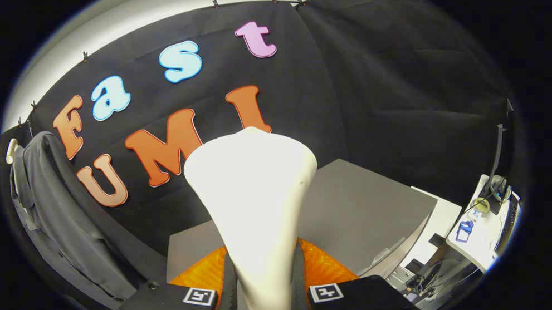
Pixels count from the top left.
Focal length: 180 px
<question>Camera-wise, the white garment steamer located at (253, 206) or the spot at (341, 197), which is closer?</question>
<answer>the white garment steamer located at (253, 206)</answer>
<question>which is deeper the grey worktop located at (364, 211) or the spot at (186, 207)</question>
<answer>the spot at (186, 207)</answer>
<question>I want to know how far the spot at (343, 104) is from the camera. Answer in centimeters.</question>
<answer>around 107.1 cm</answer>
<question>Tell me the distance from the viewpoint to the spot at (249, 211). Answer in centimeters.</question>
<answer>around 10.4 cm</answer>
